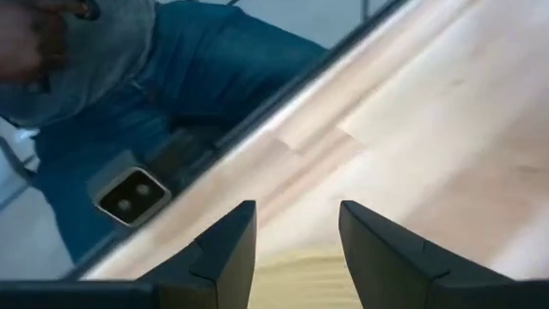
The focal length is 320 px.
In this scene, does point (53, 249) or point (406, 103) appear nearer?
point (406, 103)

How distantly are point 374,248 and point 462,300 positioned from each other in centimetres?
2.9

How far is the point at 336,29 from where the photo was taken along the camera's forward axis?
1490 mm

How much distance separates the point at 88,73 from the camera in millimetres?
584

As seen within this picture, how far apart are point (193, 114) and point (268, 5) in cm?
142.9

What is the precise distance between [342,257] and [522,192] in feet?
0.345

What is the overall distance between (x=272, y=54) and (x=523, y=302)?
2.028 feet

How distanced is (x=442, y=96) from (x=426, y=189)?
3.01 inches

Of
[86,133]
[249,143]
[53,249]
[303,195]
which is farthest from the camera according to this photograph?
[53,249]

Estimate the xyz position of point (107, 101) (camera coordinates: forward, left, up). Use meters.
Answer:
(0.653, 0.351, 0.111)

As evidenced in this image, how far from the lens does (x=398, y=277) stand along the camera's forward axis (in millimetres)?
68

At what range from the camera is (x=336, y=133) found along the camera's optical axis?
244mm

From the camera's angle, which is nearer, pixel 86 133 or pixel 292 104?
pixel 292 104

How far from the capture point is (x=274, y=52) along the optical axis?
2.031 ft

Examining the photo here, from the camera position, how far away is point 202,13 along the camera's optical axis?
674mm

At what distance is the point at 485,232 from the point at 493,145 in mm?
58

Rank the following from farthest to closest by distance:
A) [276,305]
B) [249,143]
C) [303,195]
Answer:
[249,143], [303,195], [276,305]

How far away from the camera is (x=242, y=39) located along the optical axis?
638 mm

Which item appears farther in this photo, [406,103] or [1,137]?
[1,137]

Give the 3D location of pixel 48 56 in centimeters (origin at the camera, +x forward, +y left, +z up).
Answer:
(42.0, 30.9, 13.4)

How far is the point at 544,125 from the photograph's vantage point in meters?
0.191

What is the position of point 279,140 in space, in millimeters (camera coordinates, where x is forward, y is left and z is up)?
(261, -4, 11)

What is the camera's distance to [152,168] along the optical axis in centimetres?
24.3
